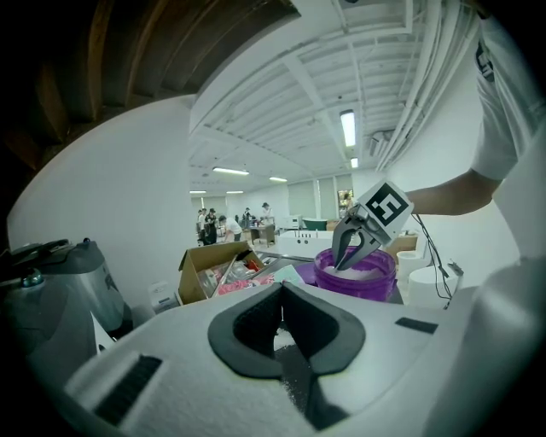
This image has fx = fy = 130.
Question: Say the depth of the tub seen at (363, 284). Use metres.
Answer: roughly 0.16 m

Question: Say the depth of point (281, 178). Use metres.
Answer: roughly 4.82 m

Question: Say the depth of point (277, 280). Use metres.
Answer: roughly 0.35 m

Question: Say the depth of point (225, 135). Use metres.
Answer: roughly 2.07 m

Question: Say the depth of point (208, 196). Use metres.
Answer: roughly 4.80 m

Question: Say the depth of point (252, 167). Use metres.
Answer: roughly 4.03 m

